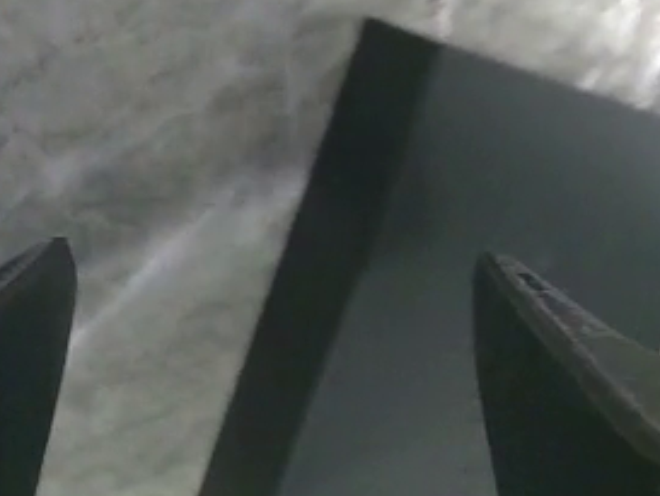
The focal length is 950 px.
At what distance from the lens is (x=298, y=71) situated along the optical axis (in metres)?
0.18

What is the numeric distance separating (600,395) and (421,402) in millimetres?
105

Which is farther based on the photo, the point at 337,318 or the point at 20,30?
the point at 337,318

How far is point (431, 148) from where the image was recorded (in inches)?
6.67

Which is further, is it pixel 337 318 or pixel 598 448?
pixel 337 318

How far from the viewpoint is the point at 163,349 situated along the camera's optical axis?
0.616 ft

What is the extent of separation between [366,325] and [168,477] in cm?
5.7

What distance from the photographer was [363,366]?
0.18m

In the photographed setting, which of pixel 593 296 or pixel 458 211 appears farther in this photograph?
pixel 593 296

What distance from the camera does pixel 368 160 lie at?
0.17 meters

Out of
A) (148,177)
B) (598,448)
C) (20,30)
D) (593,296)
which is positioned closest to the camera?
(598,448)

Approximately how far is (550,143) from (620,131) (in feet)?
0.06

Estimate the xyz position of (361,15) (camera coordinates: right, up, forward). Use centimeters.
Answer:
(0.6, 4.5, 17.9)

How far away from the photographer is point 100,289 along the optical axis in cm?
17.5

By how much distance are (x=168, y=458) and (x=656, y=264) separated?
116 mm

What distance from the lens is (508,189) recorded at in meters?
0.18

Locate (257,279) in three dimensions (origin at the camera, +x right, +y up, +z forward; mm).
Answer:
(-15, -6, 192)

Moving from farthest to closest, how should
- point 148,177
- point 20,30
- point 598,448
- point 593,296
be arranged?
point 593,296
point 148,177
point 20,30
point 598,448

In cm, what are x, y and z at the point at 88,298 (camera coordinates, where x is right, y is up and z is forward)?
(-4.4, -0.9, 17.5)

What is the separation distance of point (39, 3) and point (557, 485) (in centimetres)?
10.5

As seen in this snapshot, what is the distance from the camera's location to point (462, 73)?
16.6 cm

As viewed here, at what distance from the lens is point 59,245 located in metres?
0.15
